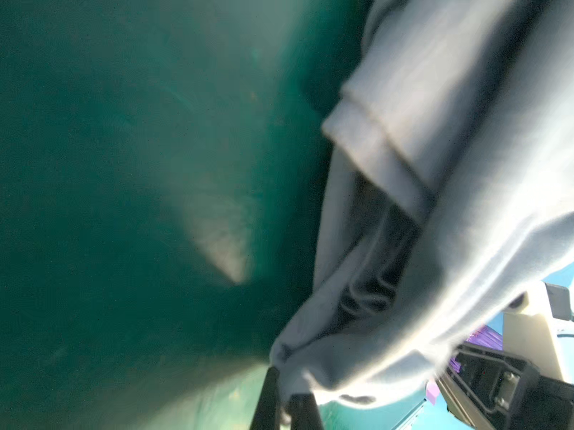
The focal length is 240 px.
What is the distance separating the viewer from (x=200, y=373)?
7.9 centimetres

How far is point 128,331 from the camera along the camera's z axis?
0.192 ft

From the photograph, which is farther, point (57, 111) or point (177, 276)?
point (177, 276)

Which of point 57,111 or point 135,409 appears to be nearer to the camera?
point 57,111

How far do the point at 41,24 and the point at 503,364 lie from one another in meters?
0.308

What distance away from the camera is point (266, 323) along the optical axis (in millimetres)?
91

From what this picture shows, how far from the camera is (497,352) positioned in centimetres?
20.7

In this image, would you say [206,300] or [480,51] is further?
[206,300]

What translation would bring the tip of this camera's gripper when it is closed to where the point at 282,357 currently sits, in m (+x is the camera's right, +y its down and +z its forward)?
(0.001, -0.002, 0.000)

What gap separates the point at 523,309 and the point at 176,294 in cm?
30.3

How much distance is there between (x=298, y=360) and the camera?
0.087 metres

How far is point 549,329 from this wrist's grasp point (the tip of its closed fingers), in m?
0.263

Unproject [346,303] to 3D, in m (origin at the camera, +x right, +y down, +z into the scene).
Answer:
(0.022, 0.031, 0.089)

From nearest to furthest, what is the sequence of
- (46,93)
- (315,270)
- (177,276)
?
1. (46,93)
2. (177,276)
3. (315,270)

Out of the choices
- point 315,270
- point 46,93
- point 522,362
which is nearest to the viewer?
point 46,93

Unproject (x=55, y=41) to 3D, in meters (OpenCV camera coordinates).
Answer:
(-0.034, -0.024, 0.036)

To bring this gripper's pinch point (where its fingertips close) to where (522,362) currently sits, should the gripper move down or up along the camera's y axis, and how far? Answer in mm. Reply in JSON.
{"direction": "down", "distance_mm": 61}

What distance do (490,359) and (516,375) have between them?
17 mm

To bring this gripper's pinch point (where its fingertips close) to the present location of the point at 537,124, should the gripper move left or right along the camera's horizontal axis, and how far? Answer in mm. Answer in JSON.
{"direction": "right", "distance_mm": 50}

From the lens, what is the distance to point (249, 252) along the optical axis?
73 millimetres

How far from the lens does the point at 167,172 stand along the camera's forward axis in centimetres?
5.1

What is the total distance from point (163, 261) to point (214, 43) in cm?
4.6

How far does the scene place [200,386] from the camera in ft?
0.266

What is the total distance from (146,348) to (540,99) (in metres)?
0.102

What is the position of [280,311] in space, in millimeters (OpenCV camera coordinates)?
(-3, 36, 94)

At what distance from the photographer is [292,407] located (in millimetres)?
68

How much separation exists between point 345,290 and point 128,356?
69 millimetres
